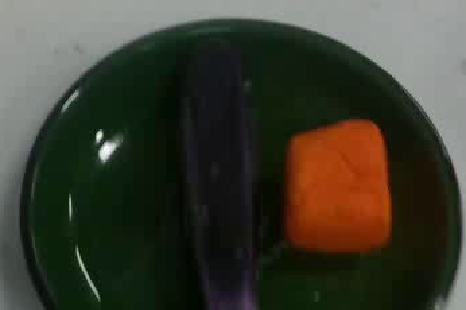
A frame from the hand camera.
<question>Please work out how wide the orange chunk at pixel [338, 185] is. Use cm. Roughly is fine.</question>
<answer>approximately 5 centimetres</answer>
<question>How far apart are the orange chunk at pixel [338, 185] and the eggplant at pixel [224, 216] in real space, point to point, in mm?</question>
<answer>approximately 56 millimetres</answer>
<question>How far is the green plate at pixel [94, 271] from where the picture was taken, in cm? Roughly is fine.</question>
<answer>approximately 43 centimetres</answer>
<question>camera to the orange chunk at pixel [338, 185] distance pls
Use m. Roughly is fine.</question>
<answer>approximately 0.39 metres</answer>
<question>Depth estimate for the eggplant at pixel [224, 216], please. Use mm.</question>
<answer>approximately 396 millimetres</answer>
